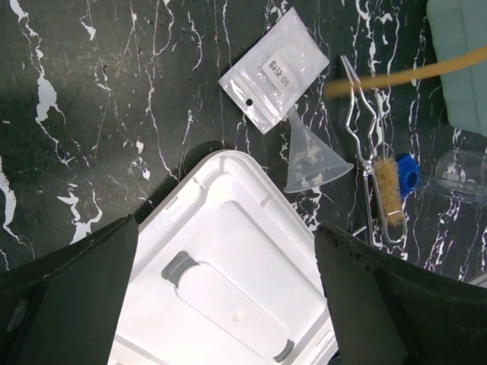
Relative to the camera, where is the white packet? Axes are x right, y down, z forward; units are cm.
3.4, -8.8, 26.3
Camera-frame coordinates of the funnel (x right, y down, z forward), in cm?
8.8, -2.0, 33.0
